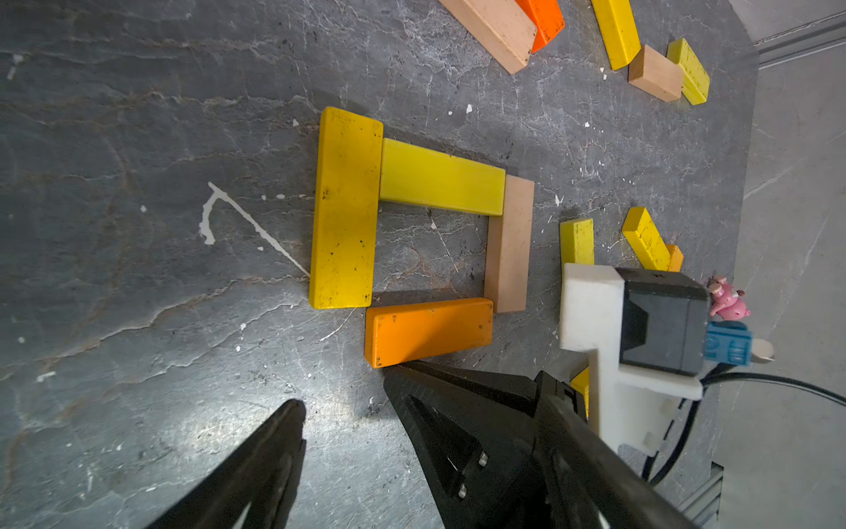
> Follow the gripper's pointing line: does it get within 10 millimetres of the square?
No.
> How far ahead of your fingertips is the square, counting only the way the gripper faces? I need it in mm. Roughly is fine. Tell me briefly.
72 millimetres ahead.
